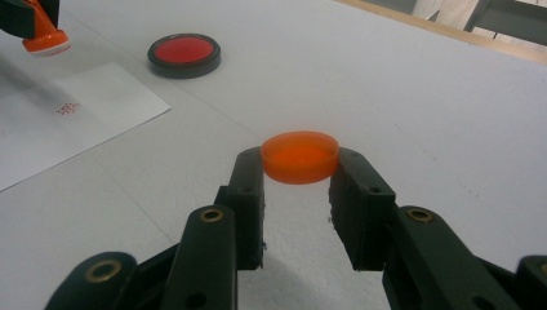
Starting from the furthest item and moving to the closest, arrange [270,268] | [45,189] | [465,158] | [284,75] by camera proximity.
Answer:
1. [284,75]
2. [465,158]
3. [45,189]
4. [270,268]

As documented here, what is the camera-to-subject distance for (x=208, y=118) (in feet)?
0.724

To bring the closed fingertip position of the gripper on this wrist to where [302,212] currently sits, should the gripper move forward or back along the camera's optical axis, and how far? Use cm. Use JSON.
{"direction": "forward", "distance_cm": 5.3}

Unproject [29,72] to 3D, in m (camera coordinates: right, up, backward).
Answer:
(-0.222, 0.074, -0.253)

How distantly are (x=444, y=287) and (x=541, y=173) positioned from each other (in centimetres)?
21.5

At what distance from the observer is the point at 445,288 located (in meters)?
0.048

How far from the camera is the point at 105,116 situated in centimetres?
21.6

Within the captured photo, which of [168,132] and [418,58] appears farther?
[418,58]

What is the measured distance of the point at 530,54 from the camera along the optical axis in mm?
371

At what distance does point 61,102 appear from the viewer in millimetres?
226

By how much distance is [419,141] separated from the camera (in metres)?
0.212

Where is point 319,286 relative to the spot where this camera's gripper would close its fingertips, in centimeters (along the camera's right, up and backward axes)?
(1.4, -5.8, -2.4)

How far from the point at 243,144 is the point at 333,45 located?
0.603 ft

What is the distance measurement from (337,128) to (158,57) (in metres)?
0.176

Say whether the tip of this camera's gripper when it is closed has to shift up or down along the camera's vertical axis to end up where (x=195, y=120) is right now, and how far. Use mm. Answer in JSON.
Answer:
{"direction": "up", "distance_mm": 33}

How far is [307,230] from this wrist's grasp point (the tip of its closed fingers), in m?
0.058

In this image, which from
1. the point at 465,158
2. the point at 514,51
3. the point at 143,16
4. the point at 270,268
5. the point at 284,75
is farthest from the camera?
the point at 514,51

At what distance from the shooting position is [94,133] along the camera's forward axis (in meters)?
0.203

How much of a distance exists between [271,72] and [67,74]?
0.187 metres

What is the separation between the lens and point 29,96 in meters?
0.230

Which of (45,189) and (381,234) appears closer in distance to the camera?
(381,234)

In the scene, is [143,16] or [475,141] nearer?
[475,141]

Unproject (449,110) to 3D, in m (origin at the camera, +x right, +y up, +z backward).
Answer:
(0.152, 0.038, -0.241)

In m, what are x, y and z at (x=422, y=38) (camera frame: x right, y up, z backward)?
(0.182, 0.142, -0.340)

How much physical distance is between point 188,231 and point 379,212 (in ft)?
0.155

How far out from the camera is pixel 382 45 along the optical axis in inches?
12.64

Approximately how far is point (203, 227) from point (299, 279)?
0.092 metres
